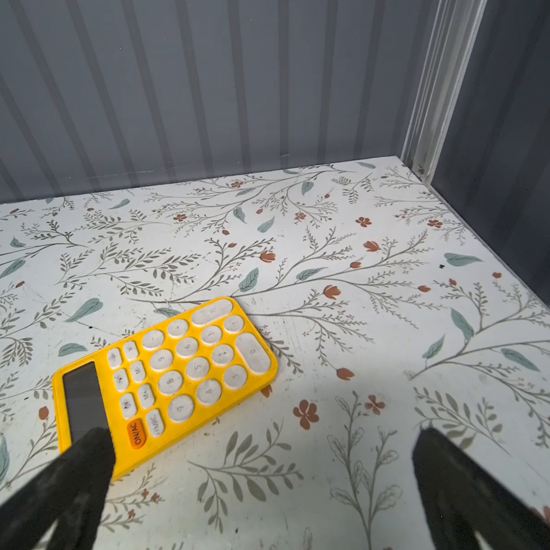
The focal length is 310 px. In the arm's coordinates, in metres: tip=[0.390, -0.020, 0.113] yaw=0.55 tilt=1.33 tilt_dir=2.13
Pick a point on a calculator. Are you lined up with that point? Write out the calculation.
Calculator: pixel (159, 382)
Where the gripper would land if it went straight down: (269, 530)
Gap right in the picture ≈ -0.074 m
Gap up in the picture ≈ 0.073 m
Picture right, in the arm's axes = (cos(yaw), sin(yaw)) = (cos(0.55), sin(0.55)) = (0.853, 0.523)
Picture up, in the arm's axes = (-sin(yaw), cos(yaw)) = (-0.523, 0.853)
Move = gap right × picture right + gap up × picture up = -0.074 × (0.853, 0.523) + 0.073 × (-0.523, 0.853) = (-0.101, 0.024) m
Goal = tip + move = (0.390, -0.020) + (-0.101, 0.024) = (0.289, 0.004) m
Length of the move = √((-0.101)² + 0.024²) = 0.104 m
Lined up (within 0.02 m)? 0.104 ≥ 0.02, so no
